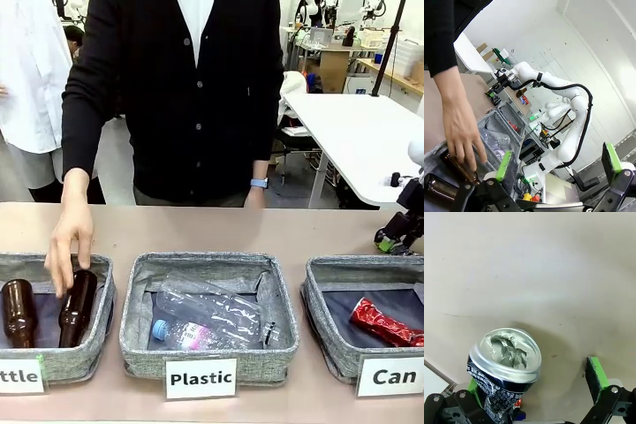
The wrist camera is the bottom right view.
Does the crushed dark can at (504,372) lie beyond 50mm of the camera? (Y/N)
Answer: Y
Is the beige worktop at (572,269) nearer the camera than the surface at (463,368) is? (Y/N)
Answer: Y
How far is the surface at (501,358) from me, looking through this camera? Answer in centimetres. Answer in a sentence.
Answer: From the lens, the surface at (501,358) is about 11.2cm away.
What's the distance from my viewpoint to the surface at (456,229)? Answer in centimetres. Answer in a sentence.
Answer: The distance from the camera to the surface at (456,229) is 14.4cm.
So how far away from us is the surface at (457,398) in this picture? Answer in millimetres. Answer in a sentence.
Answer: Looking through the camera, the surface at (457,398) is about 89mm away.
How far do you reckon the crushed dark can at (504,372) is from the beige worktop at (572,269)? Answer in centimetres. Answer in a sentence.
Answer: The segment joining the crushed dark can at (504,372) and the beige worktop at (572,269) has a length of 8.8cm.
